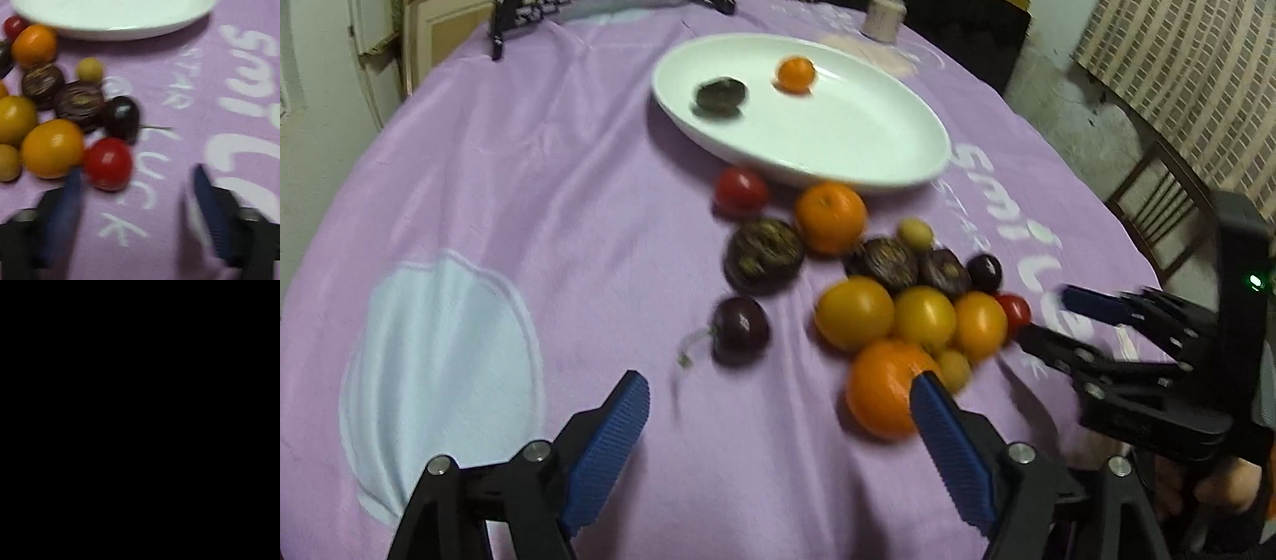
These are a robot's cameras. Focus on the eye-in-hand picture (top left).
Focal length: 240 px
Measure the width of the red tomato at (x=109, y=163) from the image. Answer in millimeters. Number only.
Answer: 29
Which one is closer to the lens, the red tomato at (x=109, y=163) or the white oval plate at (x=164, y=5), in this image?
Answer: red tomato
